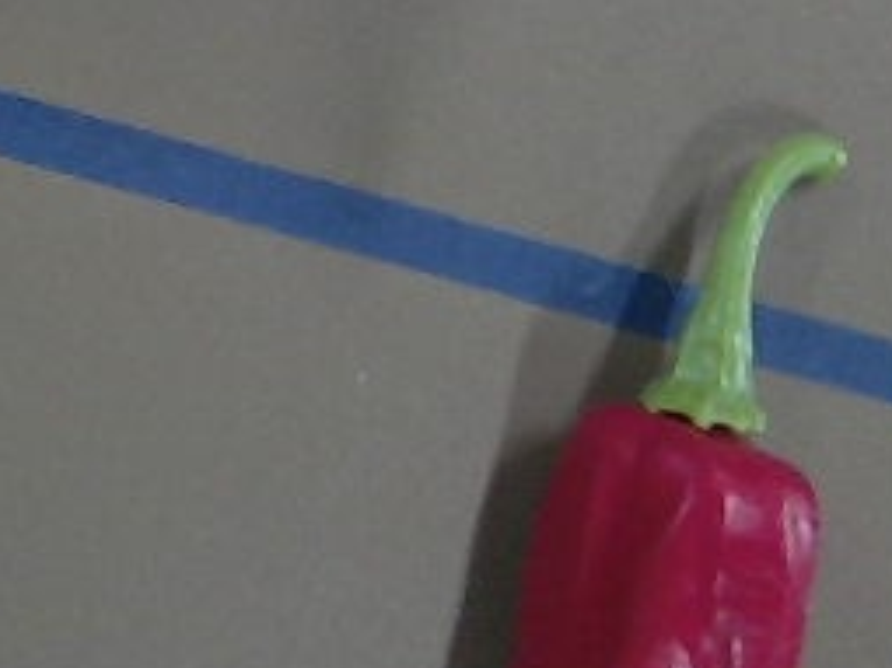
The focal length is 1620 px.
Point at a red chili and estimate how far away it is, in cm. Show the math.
Pixel: (676, 540)
Opposite edges: (535, 527), (813, 554)
Apparent size = √((813 - 535)² + (554 - 527)²) = 279 px
Real size ≈ 3.9 cm
Depth = focal length × real size / apparent size = 1620 × 3.9 / 279 = 22.6 cm
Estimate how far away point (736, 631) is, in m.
0.221
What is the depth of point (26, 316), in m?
0.251
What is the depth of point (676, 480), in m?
0.223
